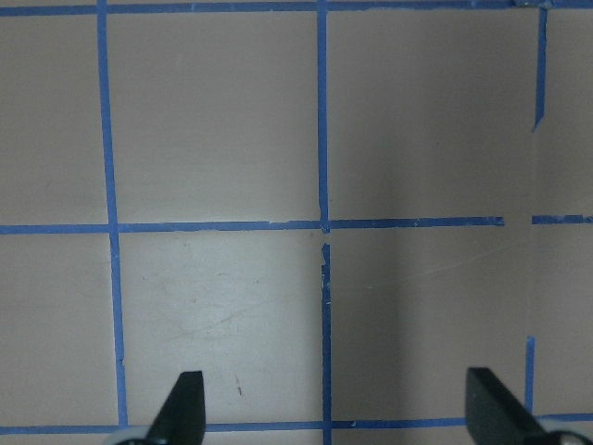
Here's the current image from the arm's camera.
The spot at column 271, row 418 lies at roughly 0.51 m from the camera.
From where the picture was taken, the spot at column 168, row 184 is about 0.48 m away.
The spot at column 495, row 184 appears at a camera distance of 0.49 m.
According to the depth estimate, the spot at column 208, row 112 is 0.48 m from the camera.
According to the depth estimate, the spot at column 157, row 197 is 0.48 m from the camera.
